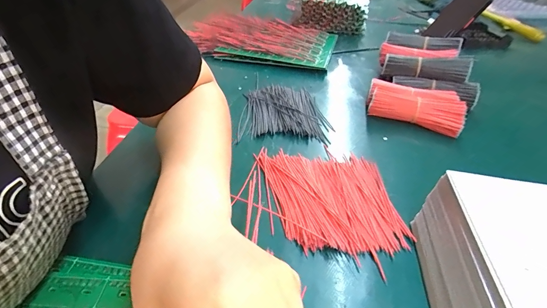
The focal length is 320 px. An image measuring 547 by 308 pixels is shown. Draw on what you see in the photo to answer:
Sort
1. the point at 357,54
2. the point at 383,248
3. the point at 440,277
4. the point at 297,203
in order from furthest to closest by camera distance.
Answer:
the point at 357,54 > the point at 297,203 > the point at 383,248 > the point at 440,277

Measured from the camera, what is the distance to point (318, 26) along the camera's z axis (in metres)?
0.719

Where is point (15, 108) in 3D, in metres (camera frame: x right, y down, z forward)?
(-0.138, -0.024, 0.165)

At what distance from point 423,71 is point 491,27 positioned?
0.497 m

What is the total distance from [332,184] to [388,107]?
0.171 m

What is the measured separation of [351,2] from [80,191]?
2.164ft

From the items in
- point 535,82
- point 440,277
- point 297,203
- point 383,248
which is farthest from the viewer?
point 535,82

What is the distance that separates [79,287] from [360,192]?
0.256m

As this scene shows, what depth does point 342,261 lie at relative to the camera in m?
0.269

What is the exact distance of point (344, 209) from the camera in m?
0.306

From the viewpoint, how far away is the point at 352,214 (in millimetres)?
303

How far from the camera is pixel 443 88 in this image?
0.481 m

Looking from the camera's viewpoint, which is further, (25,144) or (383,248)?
(383,248)

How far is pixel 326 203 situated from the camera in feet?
1.012

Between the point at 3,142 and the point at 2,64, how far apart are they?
4.1 centimetres

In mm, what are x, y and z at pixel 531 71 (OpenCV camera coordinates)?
(639, -206, 791)

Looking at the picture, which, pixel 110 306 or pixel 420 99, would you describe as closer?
pixel 110 306

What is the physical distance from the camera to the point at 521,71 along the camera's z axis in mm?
821

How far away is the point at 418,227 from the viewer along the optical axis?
29.0 centimetres

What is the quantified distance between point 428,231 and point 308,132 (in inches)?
7.31

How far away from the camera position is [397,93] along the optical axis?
0.447 metres

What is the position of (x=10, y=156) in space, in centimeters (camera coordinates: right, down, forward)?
(-14.2, 0.1, 16.7)

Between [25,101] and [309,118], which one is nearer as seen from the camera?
[25,101]
